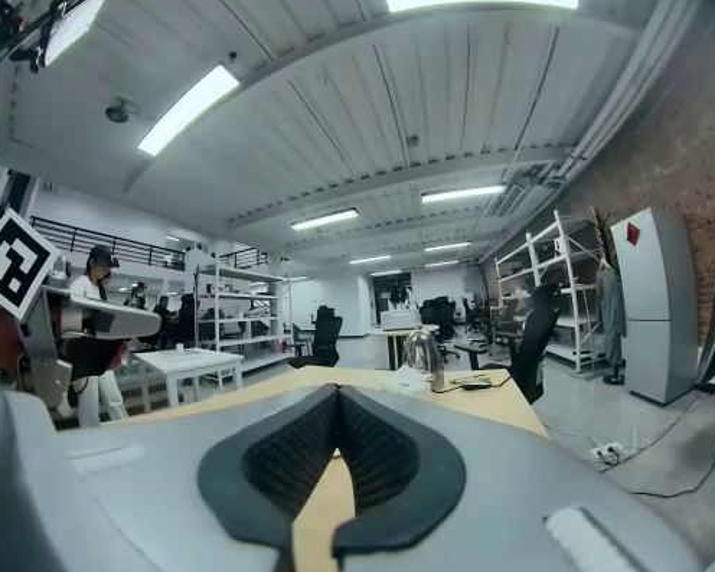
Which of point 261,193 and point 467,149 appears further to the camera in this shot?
point 261,193

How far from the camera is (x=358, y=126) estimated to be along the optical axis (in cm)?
194.0

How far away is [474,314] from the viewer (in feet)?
15.393

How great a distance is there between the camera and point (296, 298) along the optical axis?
5985 millimetres

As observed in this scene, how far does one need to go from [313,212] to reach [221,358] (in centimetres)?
301.8

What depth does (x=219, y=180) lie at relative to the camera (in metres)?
2.469

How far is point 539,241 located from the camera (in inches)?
116.58

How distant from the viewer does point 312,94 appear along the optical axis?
58.82 inches

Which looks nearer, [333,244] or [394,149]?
[394,149]

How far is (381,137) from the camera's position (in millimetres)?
2127

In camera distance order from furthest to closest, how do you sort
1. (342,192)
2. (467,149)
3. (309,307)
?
(309,307) > (342,192) > (467,149)

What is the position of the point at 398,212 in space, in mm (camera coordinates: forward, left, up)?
(4115, -813, 1431)

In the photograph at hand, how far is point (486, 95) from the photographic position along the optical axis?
150.6 cm

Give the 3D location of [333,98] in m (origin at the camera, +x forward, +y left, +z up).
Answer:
(1.575, 0.187, 1.673)

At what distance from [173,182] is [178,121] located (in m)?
1.662

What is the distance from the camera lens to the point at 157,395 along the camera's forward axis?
1.828m

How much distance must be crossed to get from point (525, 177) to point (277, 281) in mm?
5054

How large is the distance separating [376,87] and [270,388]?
7.569 ft

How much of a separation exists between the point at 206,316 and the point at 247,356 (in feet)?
4.289

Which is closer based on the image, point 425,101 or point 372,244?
point 425,101

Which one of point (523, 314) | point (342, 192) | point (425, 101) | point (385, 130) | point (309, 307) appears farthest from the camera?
point (309, 307)

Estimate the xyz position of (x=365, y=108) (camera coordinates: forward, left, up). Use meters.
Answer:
(1.721, -0.099, 1.673)

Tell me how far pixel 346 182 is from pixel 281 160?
980 mm
